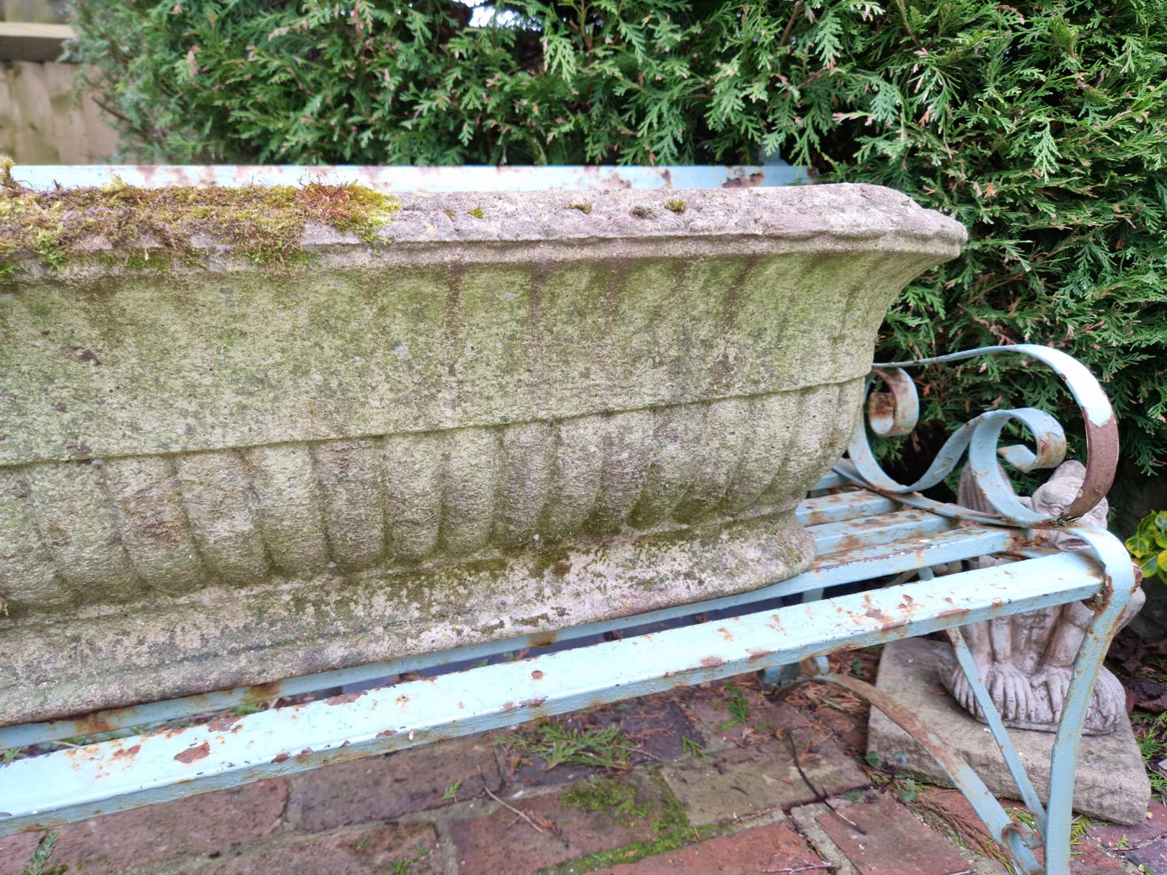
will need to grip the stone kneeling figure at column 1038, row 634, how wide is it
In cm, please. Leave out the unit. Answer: 20.4
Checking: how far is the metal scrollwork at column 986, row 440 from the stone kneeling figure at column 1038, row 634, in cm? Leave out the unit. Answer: 30.2
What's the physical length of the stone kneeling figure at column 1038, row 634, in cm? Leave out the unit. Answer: 33.6
